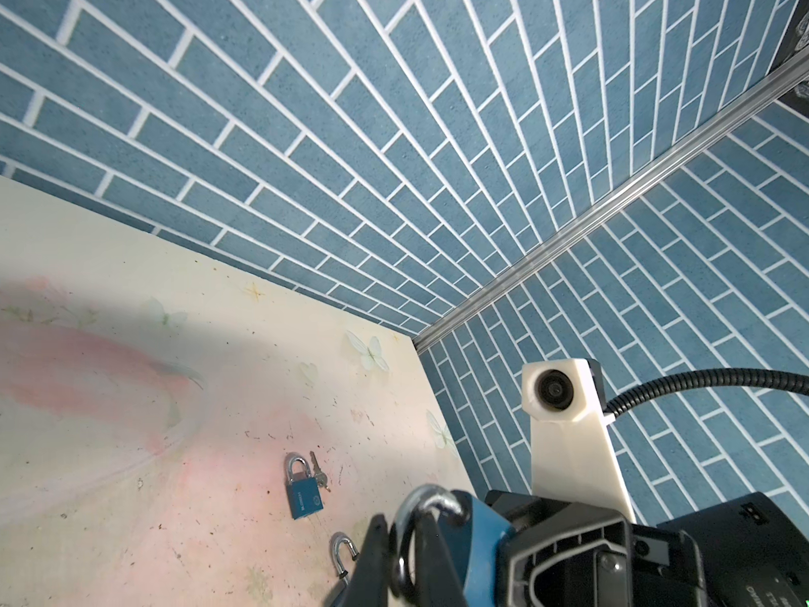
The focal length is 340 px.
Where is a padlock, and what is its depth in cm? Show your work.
Position in the image: (304, 489)
Opposite edges: (294, 454), (308, 514)
Size in the image = sqrt((308 - 294)^2 + (514 - 454)^2) = 62 px
Actual size: about 6.7 cm
Depth = focal length * actual size / size in the image = 340 * 6.7 / 62 = 36.7 cm
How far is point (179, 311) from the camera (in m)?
0.39
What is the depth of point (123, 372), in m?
0.31
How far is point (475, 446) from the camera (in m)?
0.82
